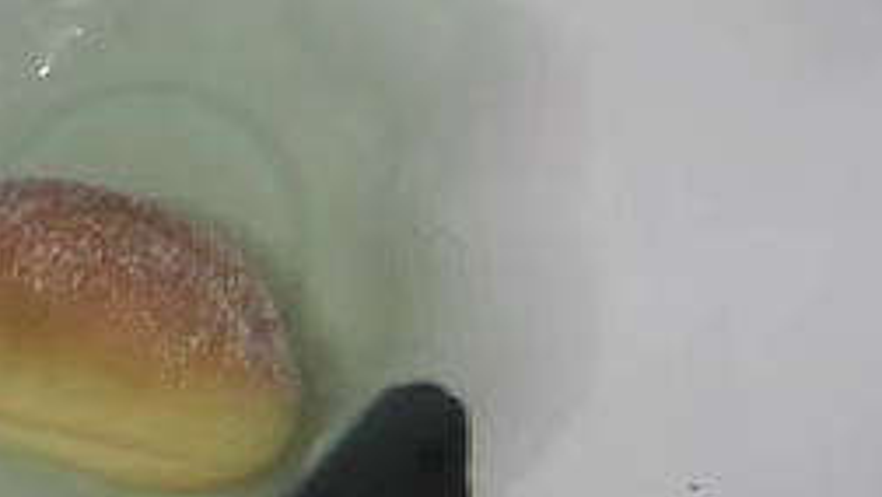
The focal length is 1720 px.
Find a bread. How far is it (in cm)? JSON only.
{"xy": [43, 316], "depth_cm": 36.8}
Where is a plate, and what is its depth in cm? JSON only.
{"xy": [190, 12], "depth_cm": 44.1}
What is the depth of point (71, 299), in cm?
36.9
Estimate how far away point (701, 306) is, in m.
0.411
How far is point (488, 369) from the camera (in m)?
0.415
